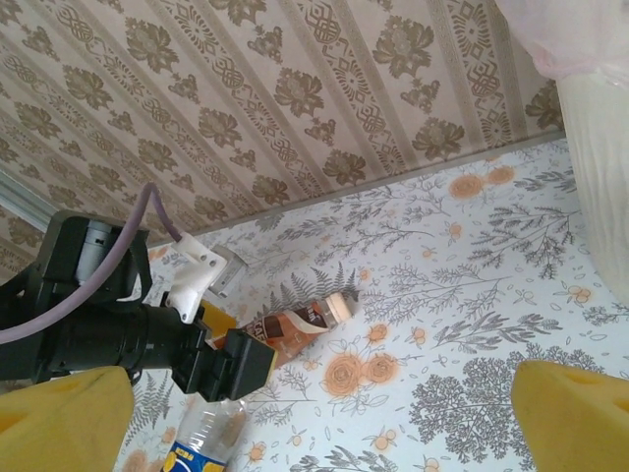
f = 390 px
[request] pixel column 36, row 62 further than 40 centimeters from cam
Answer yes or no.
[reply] yes
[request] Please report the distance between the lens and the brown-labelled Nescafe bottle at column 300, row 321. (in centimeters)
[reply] 41.7 centimeters
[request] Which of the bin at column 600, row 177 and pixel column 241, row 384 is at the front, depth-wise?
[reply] the bin at column 600, row 177
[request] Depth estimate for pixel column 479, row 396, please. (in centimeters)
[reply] 32.2 centimeters
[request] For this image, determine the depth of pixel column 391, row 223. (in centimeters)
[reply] 49.5 centimeters
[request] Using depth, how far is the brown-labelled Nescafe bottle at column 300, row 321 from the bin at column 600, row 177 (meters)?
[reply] 0.297 meters
